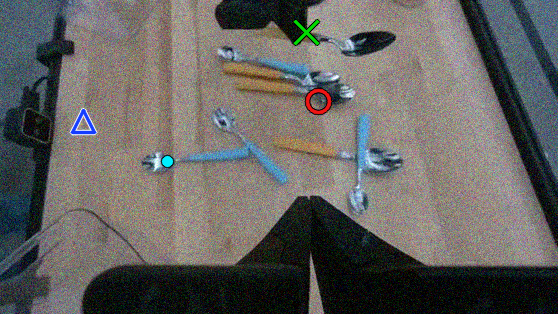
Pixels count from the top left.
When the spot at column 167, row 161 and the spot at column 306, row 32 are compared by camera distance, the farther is the spot at column 167, row 161.
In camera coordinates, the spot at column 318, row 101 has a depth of 45 cm.
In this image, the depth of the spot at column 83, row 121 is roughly 44 cm.
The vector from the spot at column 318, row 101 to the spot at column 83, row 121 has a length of 37 cm.
